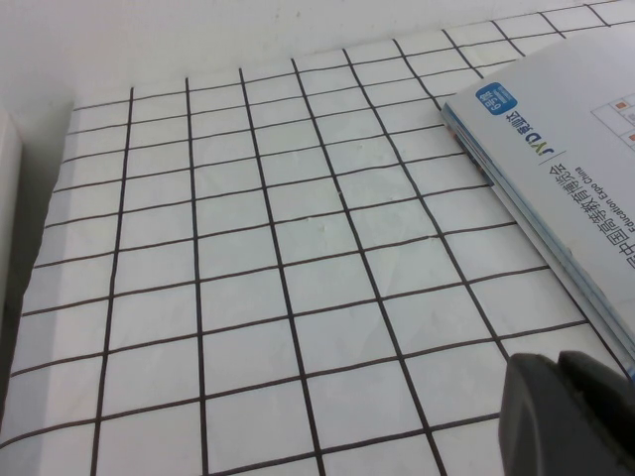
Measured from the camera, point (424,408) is 10.4 in away.
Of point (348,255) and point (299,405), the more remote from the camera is point (348,255).
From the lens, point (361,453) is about 9.9 in away.
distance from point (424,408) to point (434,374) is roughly 0.7 in
